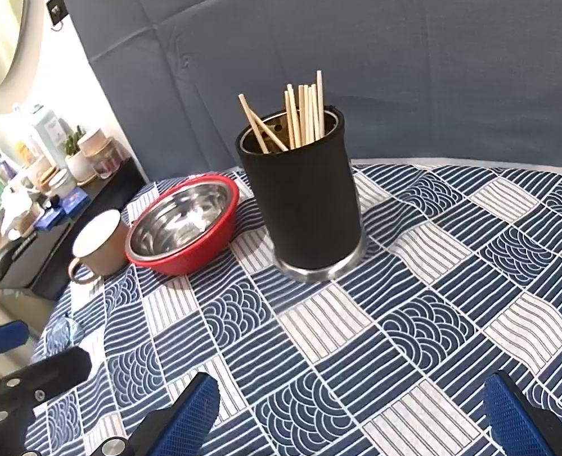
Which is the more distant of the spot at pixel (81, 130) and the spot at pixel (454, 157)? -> spot at pixel (81, 130)
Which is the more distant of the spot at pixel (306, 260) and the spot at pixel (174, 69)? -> spot at pixel (174, 69)
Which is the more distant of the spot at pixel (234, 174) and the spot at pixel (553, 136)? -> spot at pixel (234, 174)
